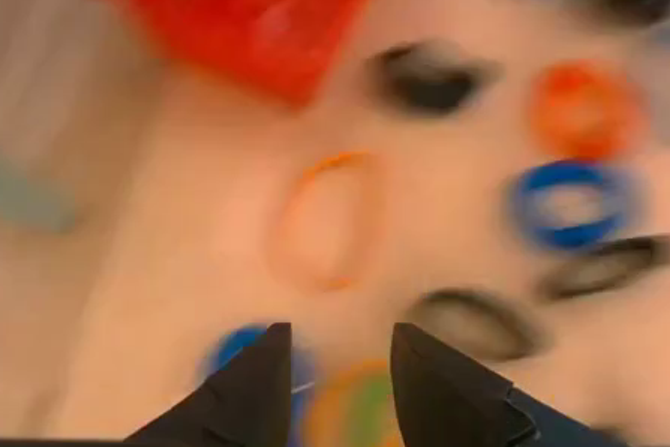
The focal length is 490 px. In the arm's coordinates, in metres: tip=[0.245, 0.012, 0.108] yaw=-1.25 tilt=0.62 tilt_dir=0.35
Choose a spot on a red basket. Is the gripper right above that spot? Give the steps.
Red basket: pixel (299, 23)
Spot straight below the gripper: (324, 373)
Error right in the image: about -0.012 m
Error up in the image: about 0.187 m
Image right, in the arm's axes = (cos(yaw), sin(yaw)) = (cos(-1.25), sin(-1.25)) = (0.315, -0.949)
Image up, in the arm's axes = (-sin(yaw), cos(yaw)) = (0.949, 0.315)
Move = error right * image right + error up * image up = -0.012 * (0.315, -0.949) + 0.187 * (0.949, 0.315) = (0.174, 0.070) m
New position = tip + move = (0.245, 0.012) + (0.174, 0.070) = (0.419, 0.082) m
Length of the move = sqrt(0.174^2 + 0.070^2) = 0.188 m
Lined up (within 0.02 m)? 0.188 >= 0.02, so no
